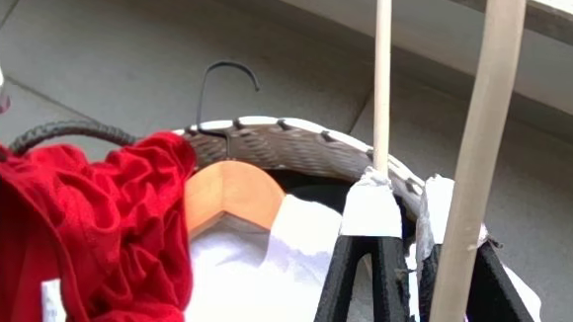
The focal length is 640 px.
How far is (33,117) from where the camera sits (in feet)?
3.25

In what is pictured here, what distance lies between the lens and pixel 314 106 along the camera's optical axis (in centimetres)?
87.4

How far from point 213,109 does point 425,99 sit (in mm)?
291

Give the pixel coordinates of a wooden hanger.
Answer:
[226,194]

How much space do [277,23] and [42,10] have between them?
37.7 cm

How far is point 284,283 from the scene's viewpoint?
470mm

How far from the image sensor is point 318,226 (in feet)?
1.51

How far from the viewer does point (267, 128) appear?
509 millimetres

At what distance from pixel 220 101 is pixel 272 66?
0.09 metres

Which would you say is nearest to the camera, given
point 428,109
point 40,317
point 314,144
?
point 40,317

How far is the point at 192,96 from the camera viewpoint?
926mm

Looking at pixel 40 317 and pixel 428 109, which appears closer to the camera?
pixel 40 317

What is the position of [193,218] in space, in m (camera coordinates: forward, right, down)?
(0.496, -0.069, 0.044)

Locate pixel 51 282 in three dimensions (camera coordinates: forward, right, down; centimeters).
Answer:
(40.0, -14.1, 7.4)

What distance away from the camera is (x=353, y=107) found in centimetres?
85.8

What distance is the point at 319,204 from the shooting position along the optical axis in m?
0.48

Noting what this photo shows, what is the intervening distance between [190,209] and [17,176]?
135 mm

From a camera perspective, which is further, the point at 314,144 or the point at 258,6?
the point at 258,6
